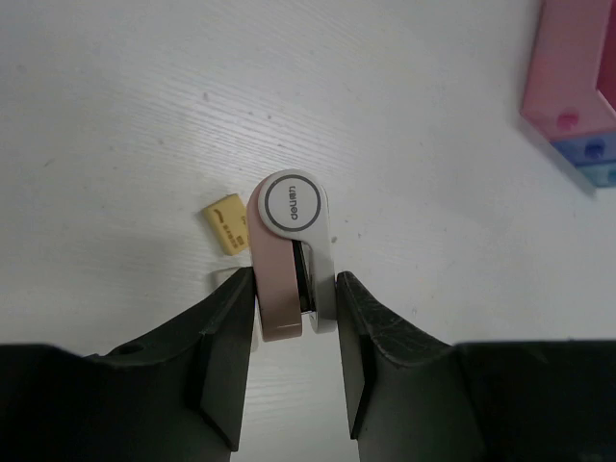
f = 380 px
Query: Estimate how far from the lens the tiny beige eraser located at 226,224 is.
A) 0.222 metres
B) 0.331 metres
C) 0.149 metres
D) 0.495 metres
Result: A) 0.222 metres
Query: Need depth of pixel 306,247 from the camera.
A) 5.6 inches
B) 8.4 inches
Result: A) 5.6 inches
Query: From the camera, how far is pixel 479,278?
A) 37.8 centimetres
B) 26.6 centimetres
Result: A) 37.8 centimetres
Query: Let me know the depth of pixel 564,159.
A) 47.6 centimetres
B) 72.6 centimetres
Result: A) 47.6 centimetres
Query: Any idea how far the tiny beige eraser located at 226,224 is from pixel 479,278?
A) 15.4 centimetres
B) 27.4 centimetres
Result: B) 27.4 centimetres
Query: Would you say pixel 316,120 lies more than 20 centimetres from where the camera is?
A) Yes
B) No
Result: A) Yes
